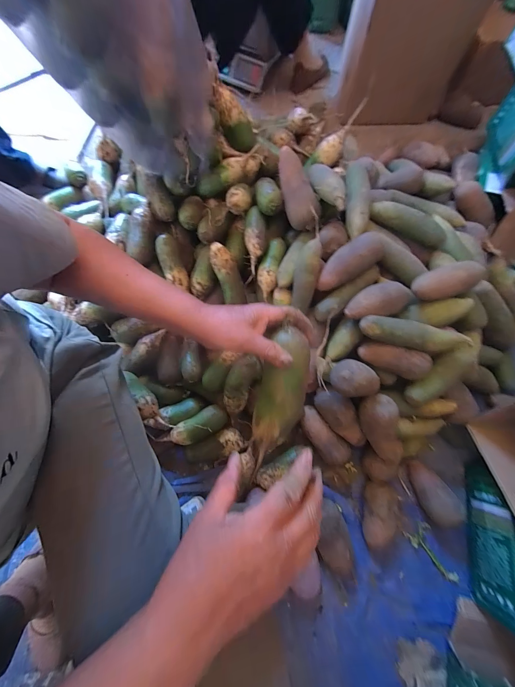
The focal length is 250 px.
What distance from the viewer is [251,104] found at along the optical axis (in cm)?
98.5

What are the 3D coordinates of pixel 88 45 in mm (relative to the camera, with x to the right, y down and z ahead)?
(-228, -403, 343)

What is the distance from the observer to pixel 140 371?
2.109ft

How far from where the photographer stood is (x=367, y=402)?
0.52m

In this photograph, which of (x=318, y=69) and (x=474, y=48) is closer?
(x=474, y=48)

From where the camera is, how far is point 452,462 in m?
0.61

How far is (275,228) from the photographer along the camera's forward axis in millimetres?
671

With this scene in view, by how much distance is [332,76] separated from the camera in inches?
40.85

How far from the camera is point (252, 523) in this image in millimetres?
184

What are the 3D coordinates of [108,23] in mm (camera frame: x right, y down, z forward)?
(-197, -423, 335)

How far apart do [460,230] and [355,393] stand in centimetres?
52.9

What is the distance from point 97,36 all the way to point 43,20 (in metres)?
0.06

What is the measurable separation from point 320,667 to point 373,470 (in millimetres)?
394

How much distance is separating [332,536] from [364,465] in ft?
0.55

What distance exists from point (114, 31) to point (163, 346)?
0.53m

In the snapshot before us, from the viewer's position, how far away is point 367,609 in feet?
1.77

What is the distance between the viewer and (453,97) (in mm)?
910

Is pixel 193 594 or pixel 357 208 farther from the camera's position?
pixel 357 208

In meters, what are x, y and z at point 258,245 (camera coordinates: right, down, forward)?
(0.003, -0.236, 0.610)

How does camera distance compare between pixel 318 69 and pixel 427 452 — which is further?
pixel 318 69

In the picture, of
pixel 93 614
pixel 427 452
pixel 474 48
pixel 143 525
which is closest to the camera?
pixel 93 614

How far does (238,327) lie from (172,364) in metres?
0.43

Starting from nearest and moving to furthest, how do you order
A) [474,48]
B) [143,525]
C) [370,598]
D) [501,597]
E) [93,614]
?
[93,614] < [143,525] < [501,597] < [370,598] < [474,48]
